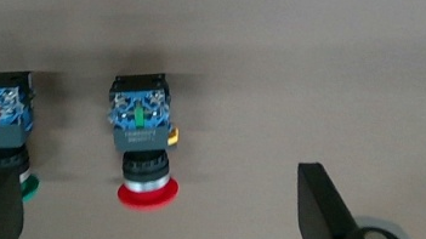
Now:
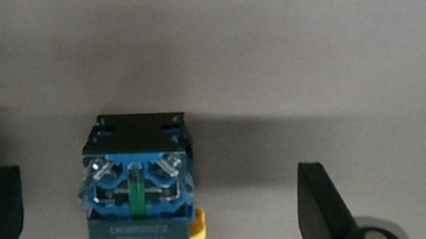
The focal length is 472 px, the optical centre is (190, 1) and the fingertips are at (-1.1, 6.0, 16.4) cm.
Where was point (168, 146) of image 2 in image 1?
[155, 88]
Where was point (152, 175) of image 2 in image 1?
[146, 104]
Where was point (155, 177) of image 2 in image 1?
[148, 105]
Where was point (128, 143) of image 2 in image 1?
[133, 87]
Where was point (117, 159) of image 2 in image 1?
[127, 95]
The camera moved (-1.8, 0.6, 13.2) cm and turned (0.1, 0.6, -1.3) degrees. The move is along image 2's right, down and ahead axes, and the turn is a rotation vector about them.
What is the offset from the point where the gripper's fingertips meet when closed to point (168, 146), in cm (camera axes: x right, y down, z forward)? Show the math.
Same point in image 1: (155, 88)
Lens distortion: small
Without the rotation = (155, 88) rotated by (-0.1, -0.6, 1.3) degrees = (148, 88)
Shift in y = 88 - 146 = -58 px
Pixels from centre = 88 - 1 = 87 px
Depth = (focal length * move down - pixels from centre * move ahead) / shift = (472 * 0.6 - 87 * 13.2) / (-58) = (283.2 - 1148.4) / (-58) = -865.2 / (-58) = 14.9 cm
Right of the camera = (x - centre x) * depth / focal length = (168 - 190) * 14.9 / 472 = -0.7 cm
Down from the camera = (y - centre y) * depth / focal length = (146 - 1) * 14.9 / 472 = 4.6 cm
From the fingertips = (right, down, depth) - fingertips = (-0.7, 4.6, 14.9) - (-1.1, 6.0, 16.4) = (0.4, -1.4, -1.5) cm
If I closed now, would that point be between the fingertips? maybe
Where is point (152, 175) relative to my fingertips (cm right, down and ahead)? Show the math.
Same point in image 1: (146, 104)
Lens distortion: small
Without the rotation = (146, 104) rotated by (-0.1, -0.6, 1.3) degrees = (139, 104)
Shift in y = 104 - 175 = -71 px
Pixels from centre = 104 - 1 = 103 px
Depth = (focal length * move down - pixels from centre * move ahead) / shift = (472 * 0.6 - 103 * 13.2) / (-71) = (283.2 - 1359.6) / (-71) = -1076.4 / (-71) = 15.2 cm
Right of the camera = (x - centre x) * depth / focal length = (152 - 190) * 15.2 / 472 = -1.2 cm
Down from the camera = (y - centre y) * depth / focal length = (175 - 1) * 15.2 / 472 = 5.6 cm
From the fingertips = (right, down, depth) - fingertips = (-1.2, 5.6, 15.2) - (-1.1, 6.0, 16.4) = (-0.1, -0.4, -1.2) cm
If I closed now, would that point be between the fingertips? yes
